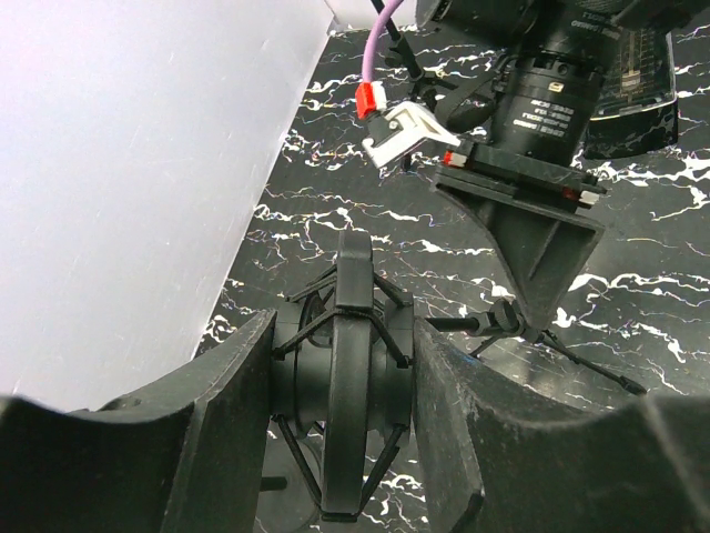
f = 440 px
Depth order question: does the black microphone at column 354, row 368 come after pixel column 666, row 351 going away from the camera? no
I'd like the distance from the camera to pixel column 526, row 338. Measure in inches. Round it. around 14 in
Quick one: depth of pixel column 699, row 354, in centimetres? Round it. around 40 cm
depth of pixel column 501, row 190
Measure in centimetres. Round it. around 26 cm
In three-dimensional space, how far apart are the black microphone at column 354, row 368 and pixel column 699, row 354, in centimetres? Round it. around 44 cm
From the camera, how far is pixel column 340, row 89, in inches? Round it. around 30 in
